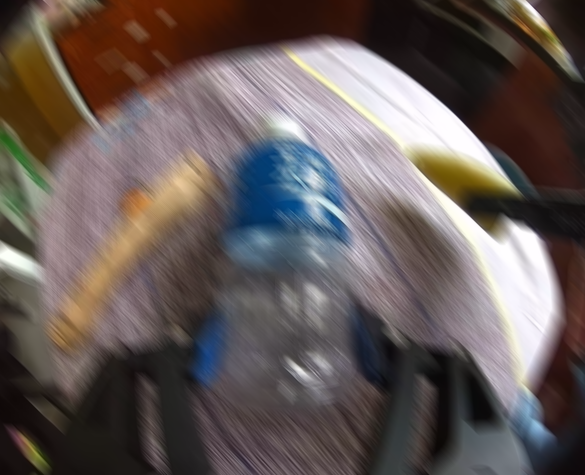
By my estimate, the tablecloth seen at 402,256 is 6.0 in from the camera.
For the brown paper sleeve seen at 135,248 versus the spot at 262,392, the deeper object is the brown paper sleeve seen at 135,248.
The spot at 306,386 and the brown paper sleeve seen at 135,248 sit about 5.3 in from each other.
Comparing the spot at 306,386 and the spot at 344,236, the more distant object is the spot at 344,236.
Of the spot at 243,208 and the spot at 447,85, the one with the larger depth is the spot at 447,85.
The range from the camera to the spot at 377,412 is 4.3 in.
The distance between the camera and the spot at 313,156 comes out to 4.1 in.
